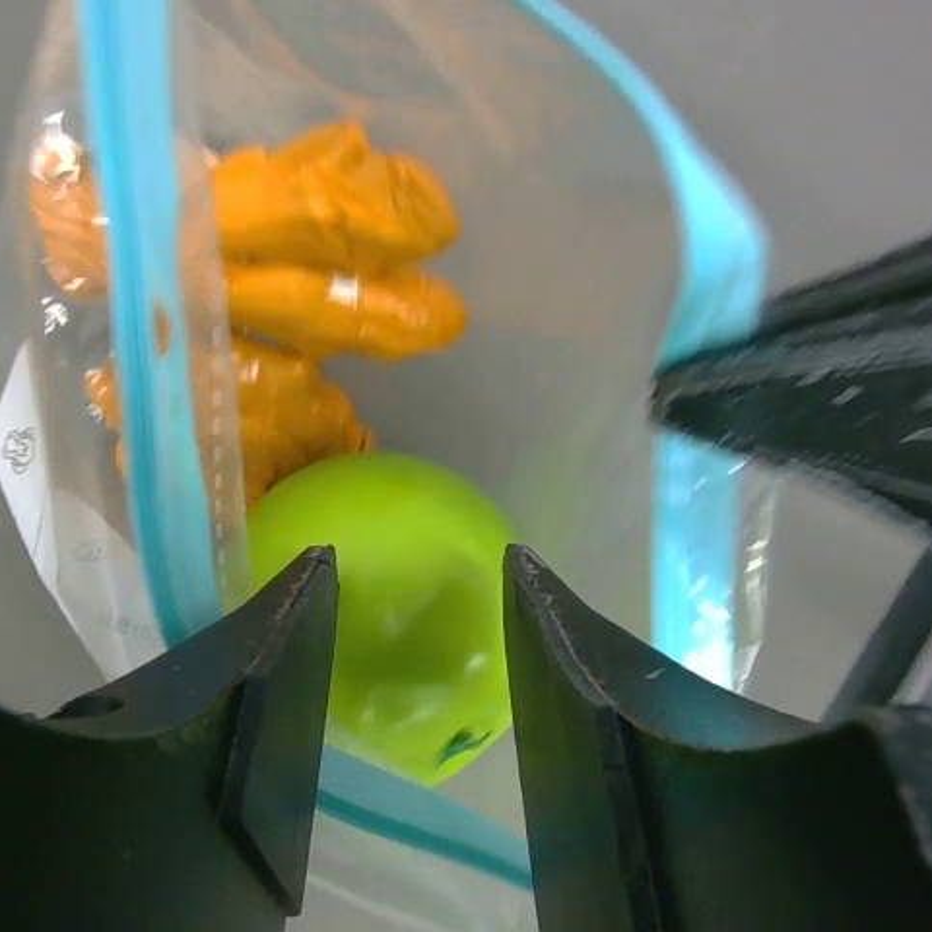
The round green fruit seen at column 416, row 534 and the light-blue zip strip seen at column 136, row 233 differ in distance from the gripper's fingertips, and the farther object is the light-blue zip strip.
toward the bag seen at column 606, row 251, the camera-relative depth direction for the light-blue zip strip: farther
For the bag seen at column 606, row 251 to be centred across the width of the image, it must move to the left.
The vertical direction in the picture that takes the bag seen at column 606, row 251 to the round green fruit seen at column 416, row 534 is down.
